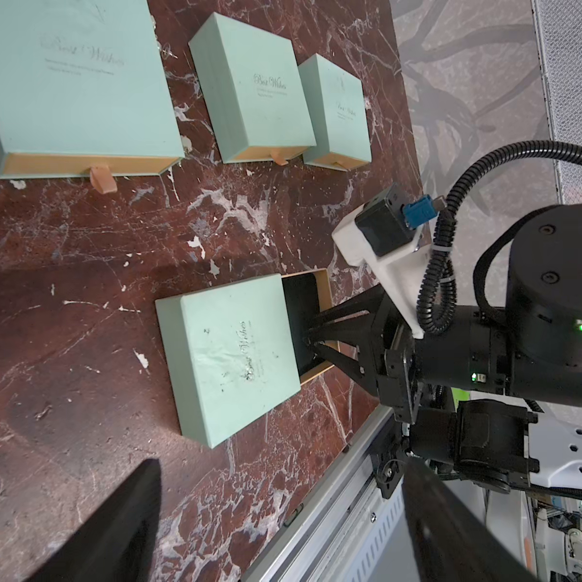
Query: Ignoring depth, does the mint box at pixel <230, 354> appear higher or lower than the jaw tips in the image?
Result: higher
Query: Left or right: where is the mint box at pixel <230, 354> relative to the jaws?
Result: left
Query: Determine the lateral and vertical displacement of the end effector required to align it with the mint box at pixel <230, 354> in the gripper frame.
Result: left 1.3 inches / down 1.8 inches
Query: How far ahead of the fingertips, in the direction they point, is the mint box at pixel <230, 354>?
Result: approximately 4.5 inches
